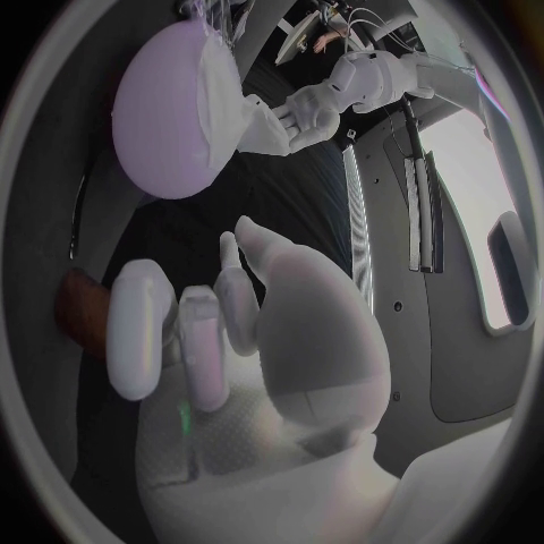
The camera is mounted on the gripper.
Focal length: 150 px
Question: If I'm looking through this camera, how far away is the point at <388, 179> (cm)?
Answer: It's about 146.4 cm away.

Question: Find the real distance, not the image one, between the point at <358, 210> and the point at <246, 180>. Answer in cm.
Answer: I'd say 156.6 cm.

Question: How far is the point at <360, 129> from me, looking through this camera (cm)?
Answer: Looks like 200.8 cm.

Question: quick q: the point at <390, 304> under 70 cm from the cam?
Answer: no

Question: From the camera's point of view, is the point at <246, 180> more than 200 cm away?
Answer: no

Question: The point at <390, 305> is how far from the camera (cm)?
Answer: Its depth is about 111.8 cm.

